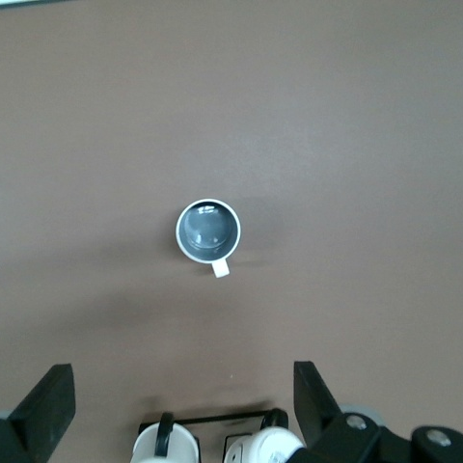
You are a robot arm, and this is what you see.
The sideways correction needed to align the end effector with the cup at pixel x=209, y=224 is 1.6 cm to the right.
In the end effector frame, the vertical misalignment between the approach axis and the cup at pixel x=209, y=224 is 2.6 cm up.
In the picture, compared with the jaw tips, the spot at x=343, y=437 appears lower.
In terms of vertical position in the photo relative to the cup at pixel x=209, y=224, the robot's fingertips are further down.
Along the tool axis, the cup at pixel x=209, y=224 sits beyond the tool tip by 40.6 cm.
